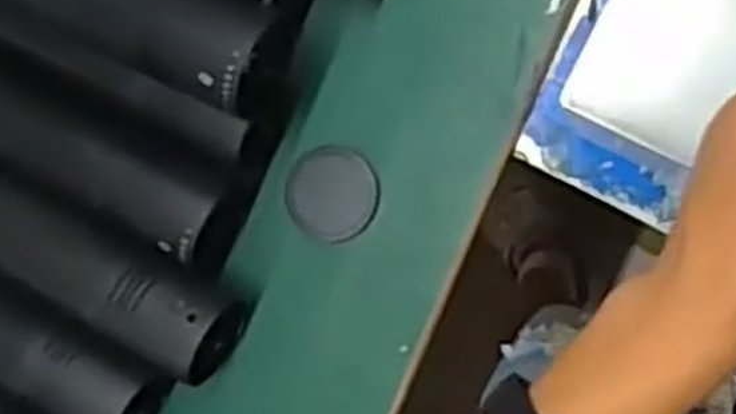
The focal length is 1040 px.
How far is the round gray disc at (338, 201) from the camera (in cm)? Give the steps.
Edge pixels: (331, 145), (331, 245)
Physical size ~ 5.6 cm
Size in the image = 245 - 145 = 100 px
Depth = focal length * physical size / size in the image = 1040 * 5.6 / 100 = 58.2 cm
